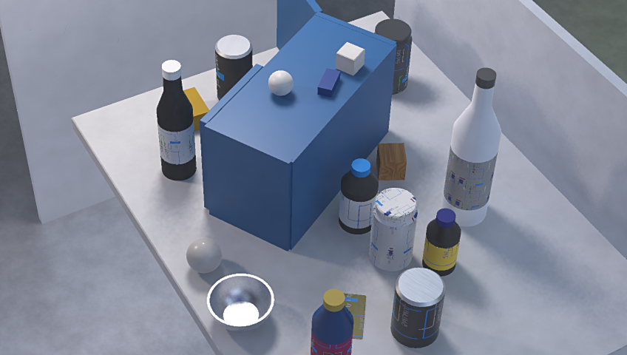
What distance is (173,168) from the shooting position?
203.5 centimetres

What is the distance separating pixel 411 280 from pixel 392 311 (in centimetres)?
7.4

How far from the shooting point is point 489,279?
1.918 meters

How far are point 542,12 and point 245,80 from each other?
0.516 metres

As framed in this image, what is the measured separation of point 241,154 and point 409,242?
0.979ft

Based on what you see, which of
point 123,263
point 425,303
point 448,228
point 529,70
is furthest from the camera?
point 123,263

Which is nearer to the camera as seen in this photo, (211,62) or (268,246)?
(268,246)

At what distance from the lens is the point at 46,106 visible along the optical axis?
2576 mm

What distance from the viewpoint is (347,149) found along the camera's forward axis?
2.000m

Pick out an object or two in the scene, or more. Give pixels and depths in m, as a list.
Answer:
- jar (392, 229): 1.848 m
- block (350, 58): 1.930 m

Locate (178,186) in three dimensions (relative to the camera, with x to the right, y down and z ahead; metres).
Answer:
(-0.230, 0.014, 2.047)

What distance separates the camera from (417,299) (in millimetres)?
1745

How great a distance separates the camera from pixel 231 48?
83.31 inches

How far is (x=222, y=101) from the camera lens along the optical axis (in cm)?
190.0

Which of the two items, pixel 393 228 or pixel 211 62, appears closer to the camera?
pixel 393 228

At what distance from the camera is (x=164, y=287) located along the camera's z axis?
8.780 ft

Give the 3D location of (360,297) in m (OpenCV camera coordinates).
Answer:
(0.074, 0.189, 1.885)

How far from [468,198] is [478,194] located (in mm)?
17
